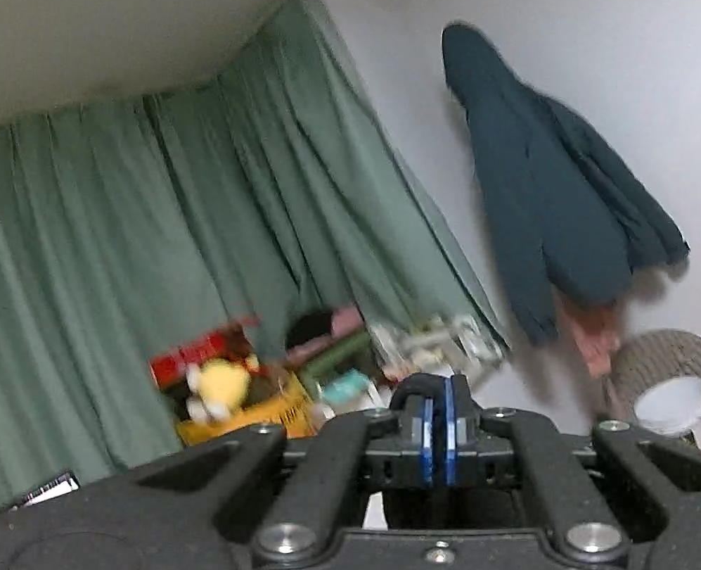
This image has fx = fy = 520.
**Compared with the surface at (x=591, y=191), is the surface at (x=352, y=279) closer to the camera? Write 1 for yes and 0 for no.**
0

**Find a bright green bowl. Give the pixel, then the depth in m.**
I don't see the bright green bowl anywhere in the frame.

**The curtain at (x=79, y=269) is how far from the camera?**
About 1.43 meters

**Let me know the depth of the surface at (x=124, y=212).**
About 1.58 meters

